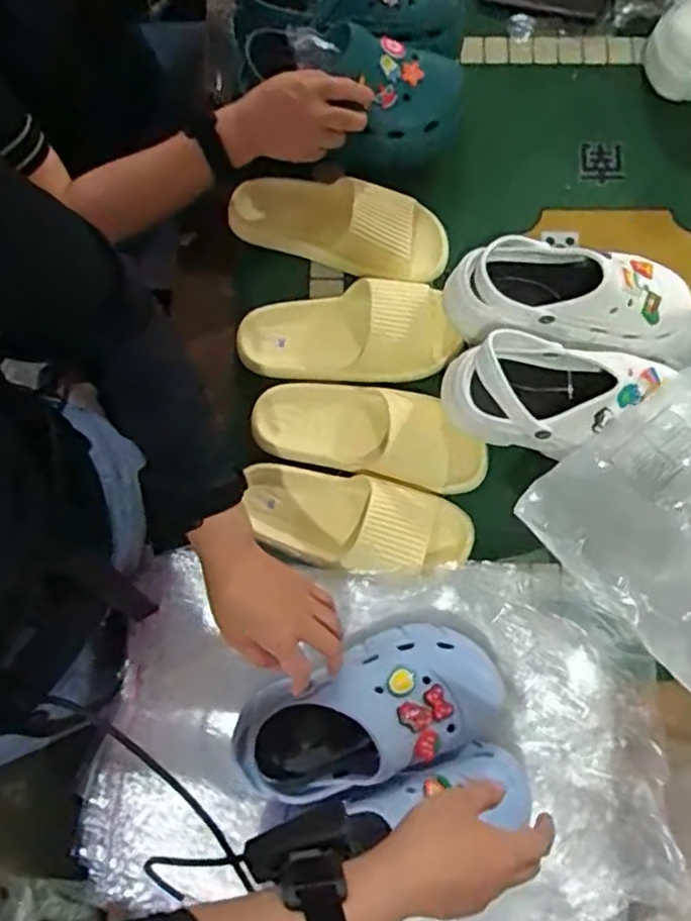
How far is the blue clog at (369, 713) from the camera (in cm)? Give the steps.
Edges: (242, 772), (494, 661)
Actual span ≈ 24.5 cm
Span in the image = √((494 - 242)² + (772 - 661)²) = 275 px
Focal length ≈ 650 px
Depth = focal length × actual span / span in the image = 650 × 24.5 / 275 = 57.9 cm
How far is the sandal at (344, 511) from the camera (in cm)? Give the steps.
Edges: (245, 507), (474, 537)
Actual span ≈ 24.0 cm
Span in the image = √((474 - 245)² + (537 - 507)²) = 231 px
Depth = focal length × actual span / span in the image = 650 × 24.0 / 231 = 67.5 cm
